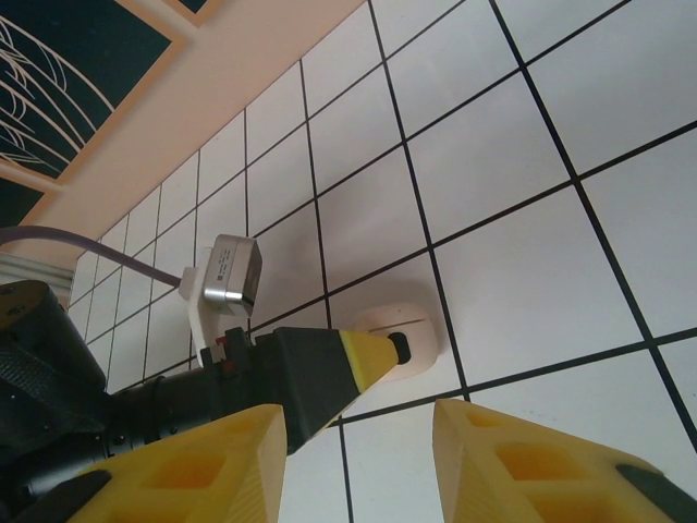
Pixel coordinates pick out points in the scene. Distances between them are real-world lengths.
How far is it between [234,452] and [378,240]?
0.28 m

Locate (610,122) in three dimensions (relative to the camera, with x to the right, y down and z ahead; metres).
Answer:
(0.153, -0.084, 0.249)

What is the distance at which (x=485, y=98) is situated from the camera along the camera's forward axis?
311 mm

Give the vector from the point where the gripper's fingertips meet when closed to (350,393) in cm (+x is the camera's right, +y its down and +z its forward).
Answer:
(-0.1, 3.1, 12.7)

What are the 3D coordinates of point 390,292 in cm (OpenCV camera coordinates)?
(3.1, 1.9, 31.6)

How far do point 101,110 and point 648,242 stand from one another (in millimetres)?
580

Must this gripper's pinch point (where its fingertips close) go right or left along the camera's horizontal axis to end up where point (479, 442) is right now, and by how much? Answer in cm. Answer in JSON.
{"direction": "right", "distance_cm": 1.9}

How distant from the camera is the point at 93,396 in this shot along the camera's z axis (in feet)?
0.67

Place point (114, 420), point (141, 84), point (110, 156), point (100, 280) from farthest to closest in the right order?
point (100, 280) > point (110, 156) > point (141, 84) > point (114, 420)

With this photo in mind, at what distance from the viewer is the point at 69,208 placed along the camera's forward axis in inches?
26.70

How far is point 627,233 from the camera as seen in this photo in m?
0.23

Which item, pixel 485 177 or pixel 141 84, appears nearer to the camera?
pixel 485 177

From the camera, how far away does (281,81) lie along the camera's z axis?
0.51 meters

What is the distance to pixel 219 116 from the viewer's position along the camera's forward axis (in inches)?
21.83

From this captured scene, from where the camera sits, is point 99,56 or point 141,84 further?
point 141,84

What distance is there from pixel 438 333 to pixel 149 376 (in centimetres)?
38.0

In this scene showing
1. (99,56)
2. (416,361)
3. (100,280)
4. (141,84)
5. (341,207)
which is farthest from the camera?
(100,280)

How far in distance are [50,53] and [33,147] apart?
162 mm

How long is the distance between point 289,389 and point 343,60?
0.35m

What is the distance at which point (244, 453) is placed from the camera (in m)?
0.07

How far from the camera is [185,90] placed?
51.4 centimetres

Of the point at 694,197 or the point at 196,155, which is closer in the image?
the point at 694,197

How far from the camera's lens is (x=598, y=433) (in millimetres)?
209

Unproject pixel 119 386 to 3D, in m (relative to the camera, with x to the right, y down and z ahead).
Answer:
(-0.295, 0.155, 0.550)

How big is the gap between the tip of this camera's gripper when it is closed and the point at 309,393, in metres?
0.12

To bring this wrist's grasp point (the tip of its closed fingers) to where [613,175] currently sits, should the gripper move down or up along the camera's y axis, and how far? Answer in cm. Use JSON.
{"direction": "up", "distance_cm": 8.5}

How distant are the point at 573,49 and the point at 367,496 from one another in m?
0.32
